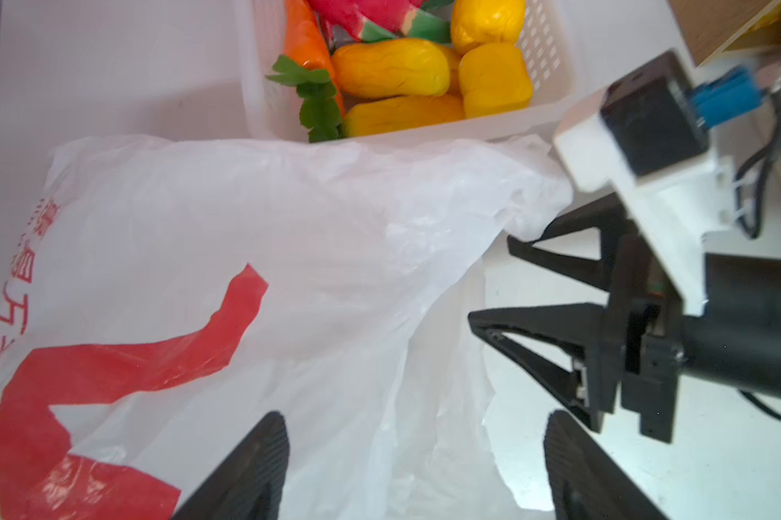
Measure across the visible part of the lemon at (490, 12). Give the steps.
Real size ≈ 6.3 cm
Opposite edges: (453, 12), (525, 12)
Size in pixels = 525 - 453 = 72 px
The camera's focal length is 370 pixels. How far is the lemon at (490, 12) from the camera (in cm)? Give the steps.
Distance = focal length * real size / size in pixels = 370 * 6.3 / 72 = 32.4 cm
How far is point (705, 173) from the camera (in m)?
0.130
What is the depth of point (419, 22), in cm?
35.9
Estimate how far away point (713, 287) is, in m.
0.160
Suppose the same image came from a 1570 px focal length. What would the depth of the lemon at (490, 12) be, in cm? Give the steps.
Distance = focal length * real size / size in pixels = 1570 * 6.3 / 72 = 137.4 cm
